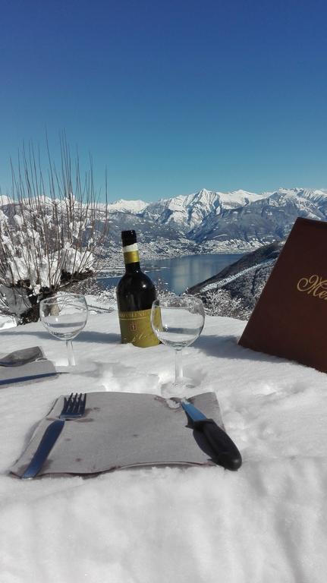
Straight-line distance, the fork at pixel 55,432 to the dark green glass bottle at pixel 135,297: 20.6 inches.
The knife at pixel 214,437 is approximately 1.1 inches in width.
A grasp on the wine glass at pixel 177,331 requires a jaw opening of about 3.8 inches.
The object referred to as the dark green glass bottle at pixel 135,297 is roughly 11.9 inches long.
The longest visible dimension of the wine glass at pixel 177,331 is 8.0 inches.
